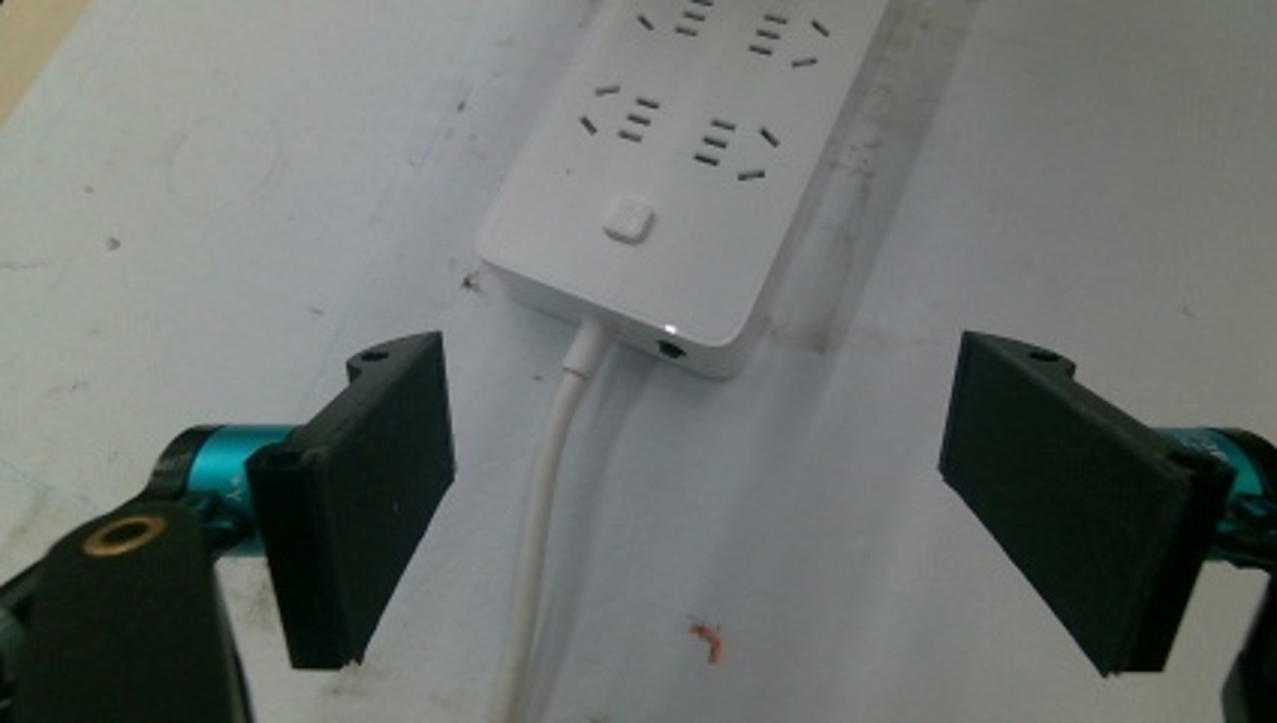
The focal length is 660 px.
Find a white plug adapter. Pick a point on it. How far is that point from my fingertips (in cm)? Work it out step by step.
Where the fingertips would meet: pixel (694, 404), depth ≈ 11.4 cm
White plug adapter: pixel (664, 188), depth ≈ 19.1 cm
Forward = object depth − fingertip depth = 19.1 − 11.4 = 7.7 cm
Right of the fingertips ≈ -0.2 cm
Down from the fingertips ≈ -5.8 cm
Straight-line distance = √(forward² + right² + down²) = √(7.7² + (-0.2)² + (-5.8)²) = 9.6 cm
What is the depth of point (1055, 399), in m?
0.083
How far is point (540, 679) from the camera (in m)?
0.183
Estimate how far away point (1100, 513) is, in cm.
7.6
